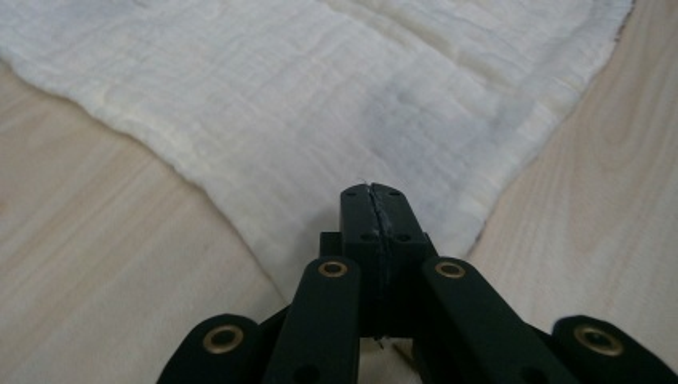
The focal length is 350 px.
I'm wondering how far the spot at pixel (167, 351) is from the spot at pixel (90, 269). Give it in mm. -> Roughly 37mm.
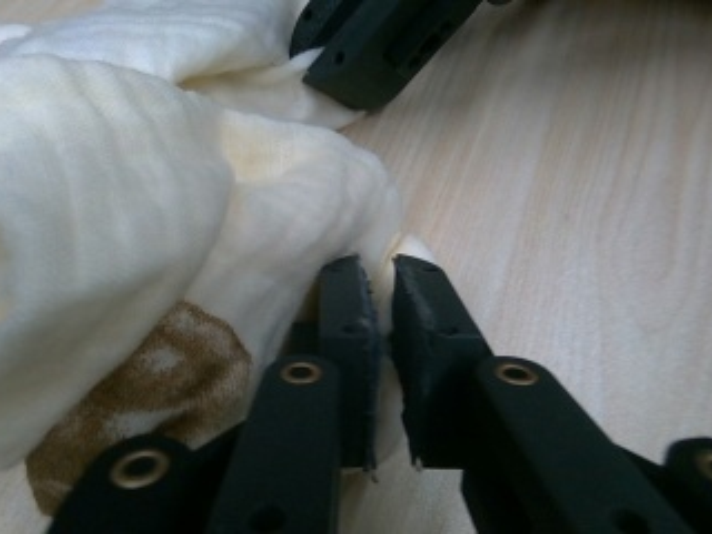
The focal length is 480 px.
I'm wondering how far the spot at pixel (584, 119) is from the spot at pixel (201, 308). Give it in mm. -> Roughly 130mm.
